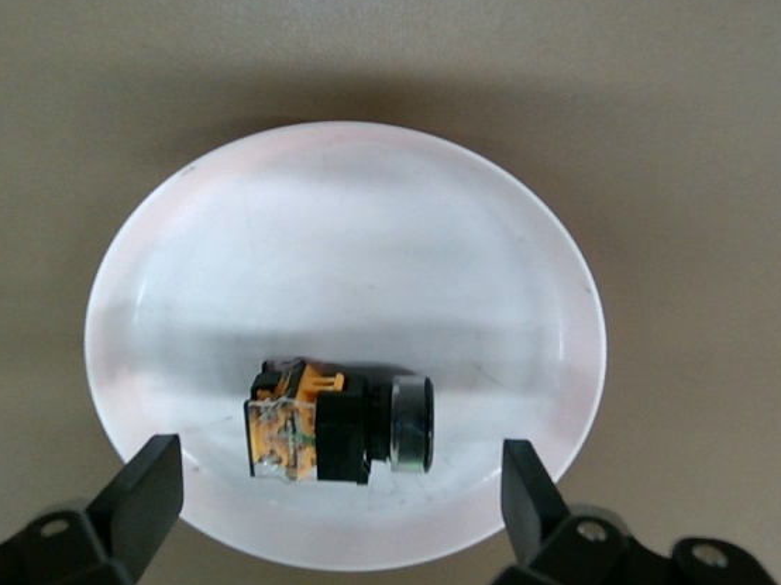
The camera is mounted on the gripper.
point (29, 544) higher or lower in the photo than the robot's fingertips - lower
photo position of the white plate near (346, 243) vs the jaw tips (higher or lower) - higher
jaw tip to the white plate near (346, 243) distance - 7.1 centimetres
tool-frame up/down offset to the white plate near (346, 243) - 5.9 centimetres up
